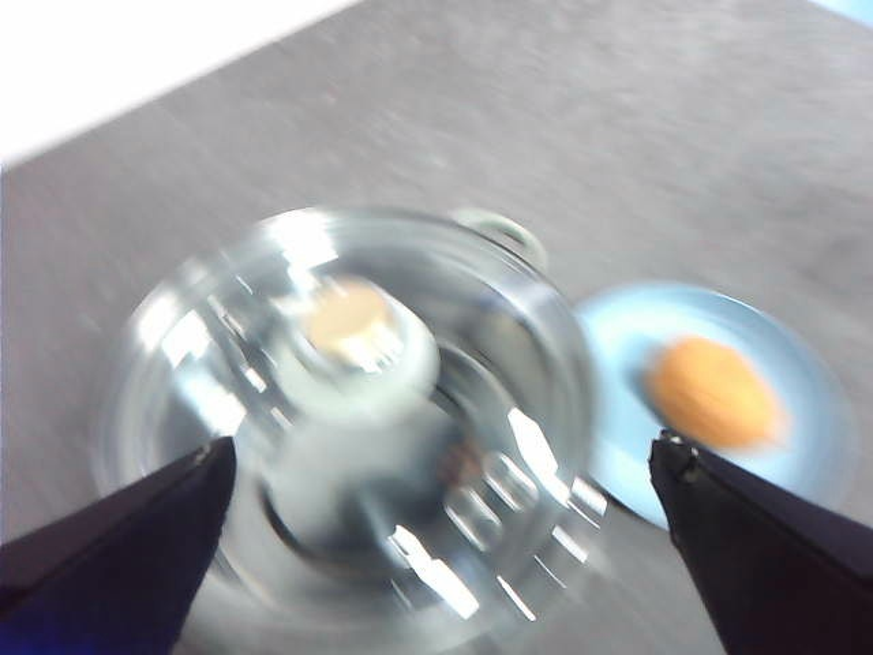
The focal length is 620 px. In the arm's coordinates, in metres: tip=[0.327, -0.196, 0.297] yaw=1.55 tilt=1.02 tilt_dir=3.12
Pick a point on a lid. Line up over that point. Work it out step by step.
Lid: at (389, 367)
Going straight down, the gripper lands at: (449, 623)
Gap right in the picture: about -0.027 m
Gap up in the picture: about 0.095 m
Picture right, in the arm's axes = (cos(yaw), sin(yaw)) = (cos(1.55), sin(1.55)) = (0.021, 1.000)
Picture up, in the arm's axes = (-sin(yaw), cos(yaw)) = (-1.000, 0.021)
Move = gap right * picture right + gap up * picture up = -0.027 * (0.021, 1.000) + 0.095 * (-1.000, 0.021) = (-0.096, -0.025) m
Goal = tip + move = (0.327, -0.196) + (-0.096, -0.025) = (0.231, -0.221) m
Distance to move = sqrt((-0.096)^2 + (-0.025)^2) = 0.099 m
Lined up to begin with (within 0.02 m)? 0.099 >= 0.02, so no
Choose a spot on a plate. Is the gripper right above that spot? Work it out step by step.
Plate: at (632, 321)
Going straight down, the gripper lands at: (449, 623)
Gap right in the picture: about 0.146 m
Gap up in the picture: about 0.246 m
Picture right, in the arm's axes = (cos(yaw), sin(yaw)) = (cos(1.55), sin(1.55)) = (0.021, 1.000)
Picture up, in the arm's axes = (-sin(yaw), cos(yaw)) = (-1.000, 0.021)
Move = gap right * picture right + gap up * picture up = 0.146 * (0.021, 1.000) + 0.246 * (-1.000, 0.021) = (-0.243, 0.151) m
Goal = tip + move = (0.327, -0.196) + (-0.243, 0.151) = (0.084, -0.045) m
Distance to move = sqrt((-0.243)^2 + 0.151^2) = 0.286 m
Lined up (within 0.02 m)? 0.286 >= 0.02, so no
